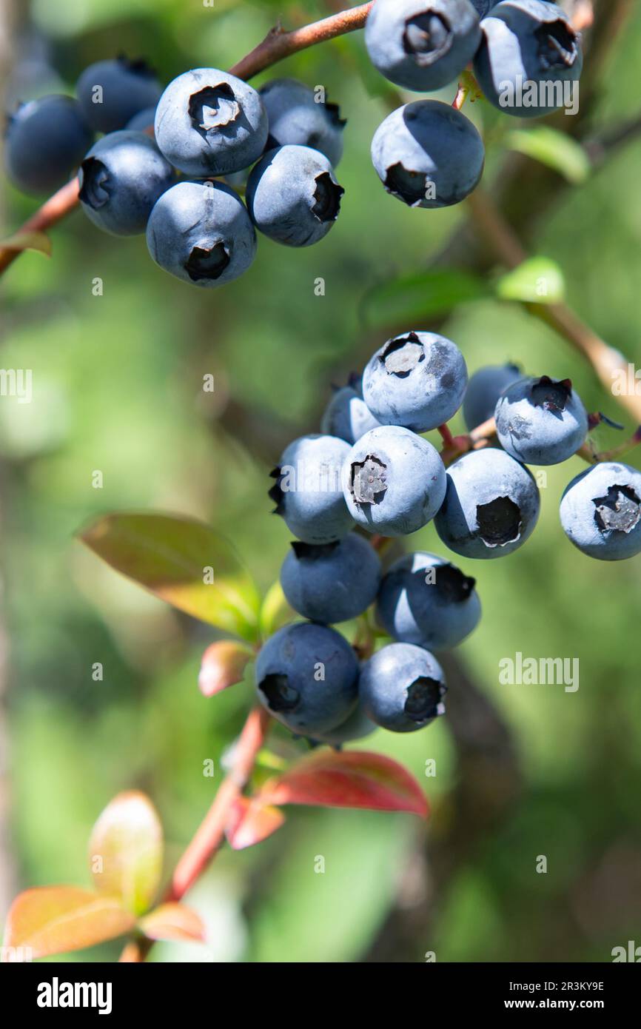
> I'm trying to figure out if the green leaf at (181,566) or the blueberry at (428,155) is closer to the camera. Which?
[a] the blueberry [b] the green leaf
[a] the blueberry
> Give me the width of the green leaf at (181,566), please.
1.3 cm
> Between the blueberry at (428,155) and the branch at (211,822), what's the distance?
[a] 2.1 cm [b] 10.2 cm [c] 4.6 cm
[b] 10.2 cm
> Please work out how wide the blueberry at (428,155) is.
1.4 cm
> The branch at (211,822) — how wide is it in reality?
0.3 cm
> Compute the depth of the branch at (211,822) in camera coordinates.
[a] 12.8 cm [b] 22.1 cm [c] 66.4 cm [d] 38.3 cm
[b] 22.1 cm
